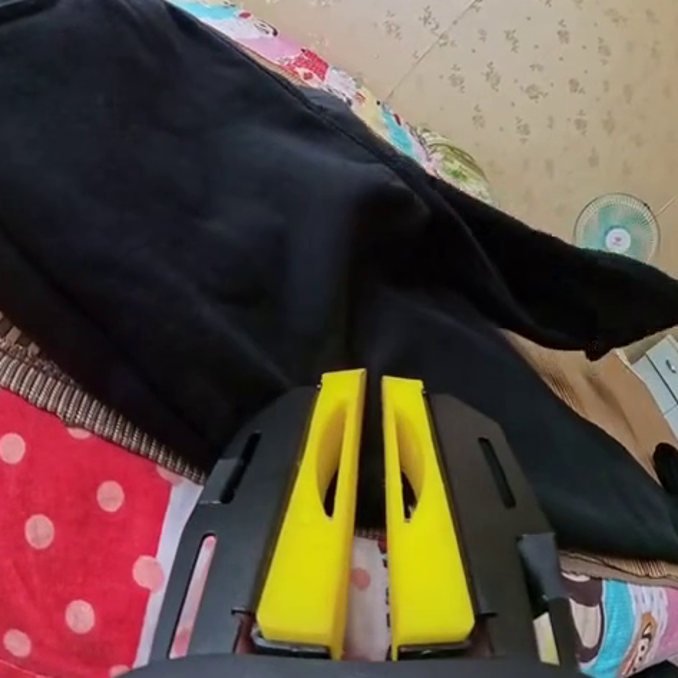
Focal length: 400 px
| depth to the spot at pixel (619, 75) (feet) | 4.6 |
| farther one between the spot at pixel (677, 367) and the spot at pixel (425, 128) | spot at pixel (677, 367) |
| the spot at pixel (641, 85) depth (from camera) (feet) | 4.6 |
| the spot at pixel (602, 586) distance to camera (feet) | 0.8 |
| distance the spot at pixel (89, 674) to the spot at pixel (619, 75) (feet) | 7.8 |
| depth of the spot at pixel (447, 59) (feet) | 4.9 |
